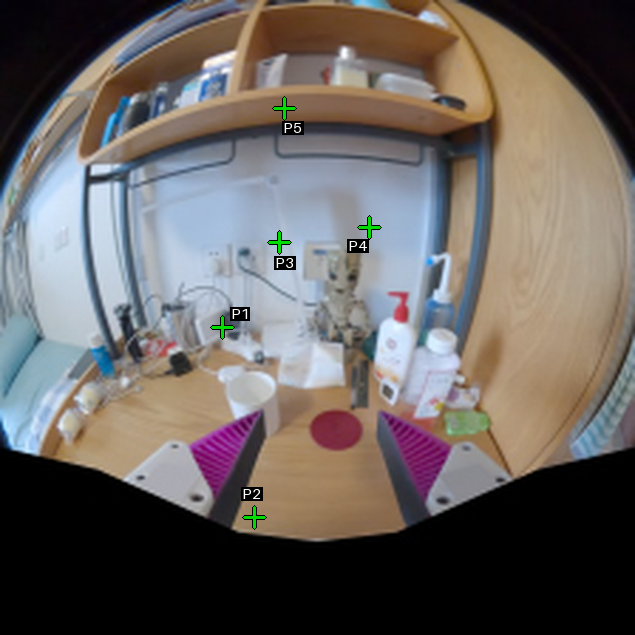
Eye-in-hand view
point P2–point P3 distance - 0.56 metres
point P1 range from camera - 0.56 metres
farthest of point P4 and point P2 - point P4
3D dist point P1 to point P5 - 0.48 metres
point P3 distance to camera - 0.57 metres
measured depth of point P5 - 0.28 metres
